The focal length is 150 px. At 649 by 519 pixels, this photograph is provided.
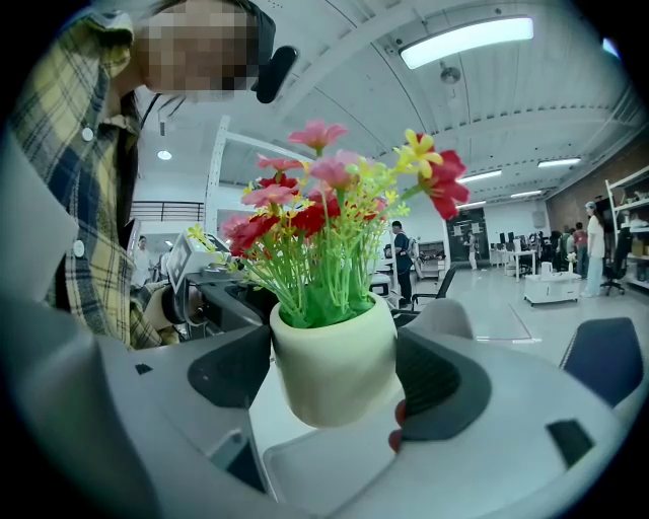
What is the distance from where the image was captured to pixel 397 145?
2.592 meters

